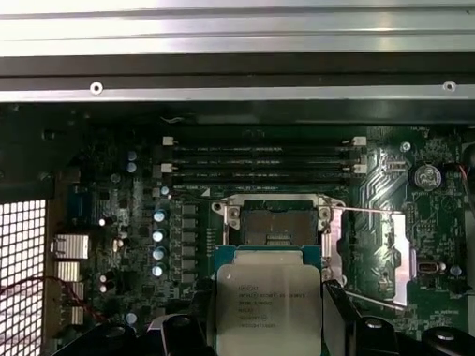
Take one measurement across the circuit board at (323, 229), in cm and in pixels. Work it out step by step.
Actual size ≈ 30.4 cm
Edge pixels: (67, 225), (464, 232)
Apparent size = √((464 − 67)² + (232 − 225)²) = 397 px
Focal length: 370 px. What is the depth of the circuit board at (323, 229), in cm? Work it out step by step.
Distance from the camera = focal length × actual size / apparent size = 370 × 30.4 / 397 = 28.3 cm
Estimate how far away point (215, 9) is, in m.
0.322
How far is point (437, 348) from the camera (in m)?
0.101
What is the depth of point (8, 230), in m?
0.218
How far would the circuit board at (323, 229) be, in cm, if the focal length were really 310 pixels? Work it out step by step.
Distance from the camera = focal length × actual size / apparent size = 310 × 30.4 / 397 = 23.7 cm
